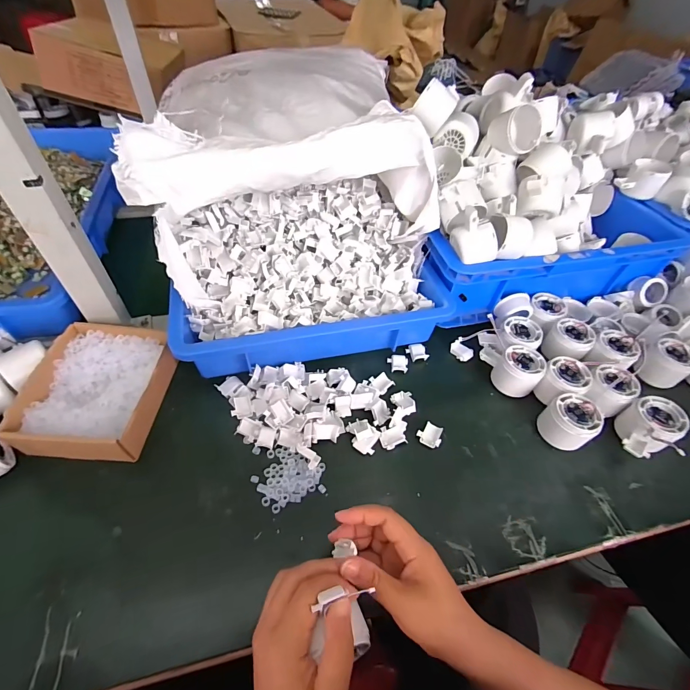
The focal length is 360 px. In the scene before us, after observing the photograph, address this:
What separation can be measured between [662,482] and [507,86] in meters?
0.584

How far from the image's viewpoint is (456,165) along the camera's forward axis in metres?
0.503

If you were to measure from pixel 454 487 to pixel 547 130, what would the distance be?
56.7 centimetres

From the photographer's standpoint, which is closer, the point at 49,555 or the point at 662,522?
the point at 49,555

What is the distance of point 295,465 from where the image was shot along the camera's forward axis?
0.410 metres

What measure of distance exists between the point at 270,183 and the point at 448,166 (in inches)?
10.26

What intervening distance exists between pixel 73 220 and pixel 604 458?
70.8cm

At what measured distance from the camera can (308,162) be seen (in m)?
0.391

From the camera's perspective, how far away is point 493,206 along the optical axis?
52.6 centimetres

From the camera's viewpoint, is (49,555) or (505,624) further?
(505,624)

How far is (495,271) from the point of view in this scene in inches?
19.87

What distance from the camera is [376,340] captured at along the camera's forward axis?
1.698 feet

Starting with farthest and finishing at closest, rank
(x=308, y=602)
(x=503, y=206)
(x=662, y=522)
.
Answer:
(x=503, y=206)
(x=662, y=522)
(x=308, y=602)

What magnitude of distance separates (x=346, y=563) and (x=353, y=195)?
18.66 inches

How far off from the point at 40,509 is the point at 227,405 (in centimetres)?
22.0

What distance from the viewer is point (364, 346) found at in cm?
52.1

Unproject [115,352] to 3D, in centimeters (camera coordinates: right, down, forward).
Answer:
(-30.6, 1.1, 47.0)

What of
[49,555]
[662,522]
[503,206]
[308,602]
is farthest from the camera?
[503,206]

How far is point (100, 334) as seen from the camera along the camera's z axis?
472 millimetres

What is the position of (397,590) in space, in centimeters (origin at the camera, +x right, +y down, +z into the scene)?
(4.2, 19.9, 27.7)

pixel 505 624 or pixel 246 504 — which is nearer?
pixel 246 504

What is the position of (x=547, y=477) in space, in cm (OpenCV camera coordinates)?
(24.3, 16.1, 42.3)

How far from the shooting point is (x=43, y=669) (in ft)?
0.919
